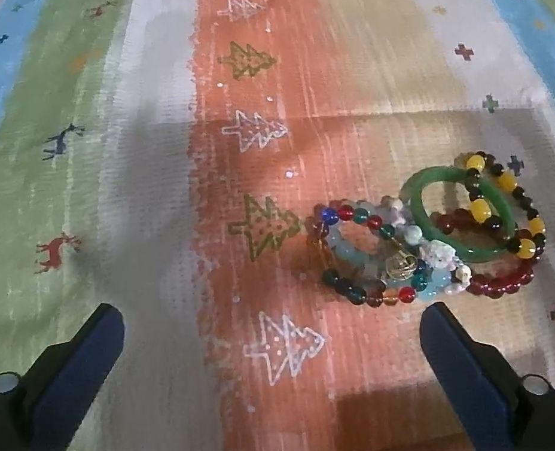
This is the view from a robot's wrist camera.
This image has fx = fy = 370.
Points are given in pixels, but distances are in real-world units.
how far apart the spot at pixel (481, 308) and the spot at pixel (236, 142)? 0.186 m
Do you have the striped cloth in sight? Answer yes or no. yes
